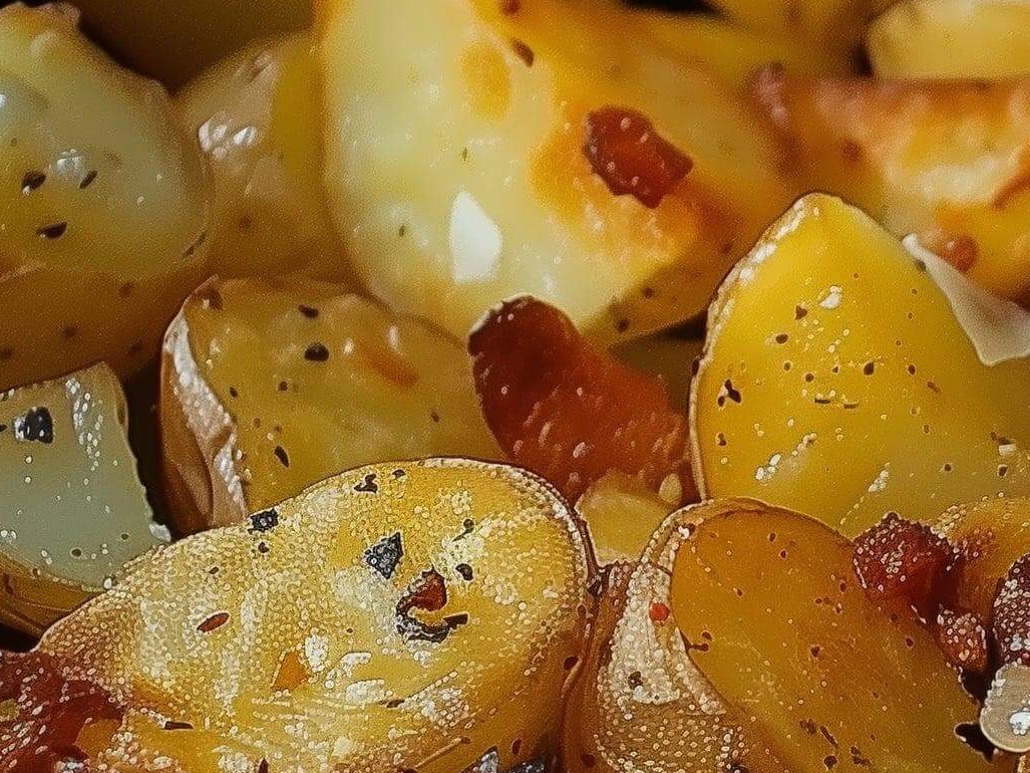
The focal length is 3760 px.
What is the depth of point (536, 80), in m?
0.33
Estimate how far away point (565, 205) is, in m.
0.32
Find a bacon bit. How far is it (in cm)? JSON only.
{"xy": [570, 402], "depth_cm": 30.9}
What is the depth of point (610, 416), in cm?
31.1
